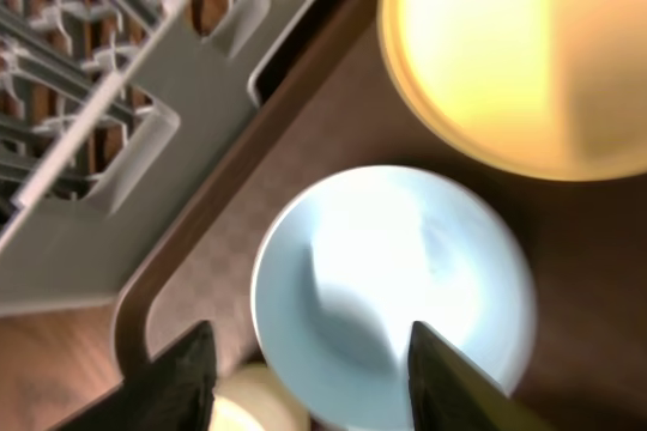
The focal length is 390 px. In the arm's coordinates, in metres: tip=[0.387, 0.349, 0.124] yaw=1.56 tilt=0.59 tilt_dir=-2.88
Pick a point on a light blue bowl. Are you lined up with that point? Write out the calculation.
Light blue bowl: pixel (388, 253)
Going straight down, the gripper lands at: (346, 307)
Error right in the picture: about 0.024 m
Error up in the picture: about 0.030 m
Picture right, in the arm's axes = (cos(yaw), sin(yaw)) = (cos(1.56), sin(1.56)) = (0.011, 1.000)
Picture up, in the arm's axes = (-sin(yaw), cos(yaw)) = (-1.000, 0.011)
Move = error right * picture right + error up * picture up = 0.024 * (0.011, 1.000) + 0.030 * (-1.000, 0.011) = (-0.030, 0.024) m
Target = tip + move = (0.387, 0.349) + (-0.030, 0.024) = (0.357, 0.373) m
Distance to move = sqrt((-0.030)^2 + 0.024^2) = 0.038 m
Lined up (within 0.02 m)? 0.038 >= 0.02, so no
